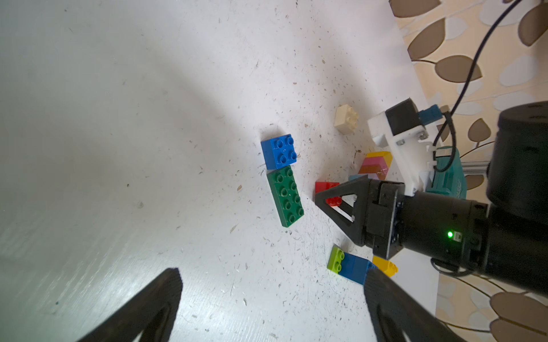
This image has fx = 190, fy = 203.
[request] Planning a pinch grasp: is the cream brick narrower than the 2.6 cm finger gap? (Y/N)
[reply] N.
